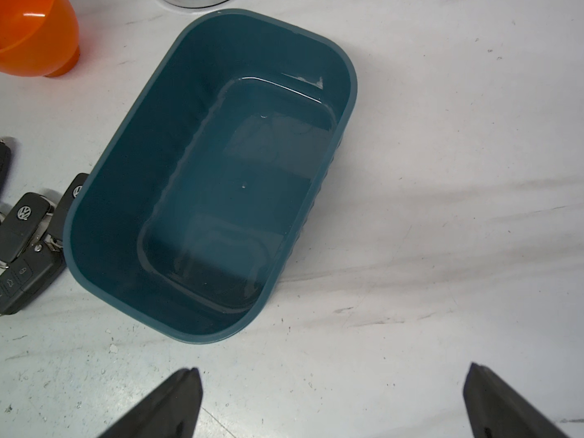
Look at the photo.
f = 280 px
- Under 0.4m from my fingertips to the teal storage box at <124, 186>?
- Yes
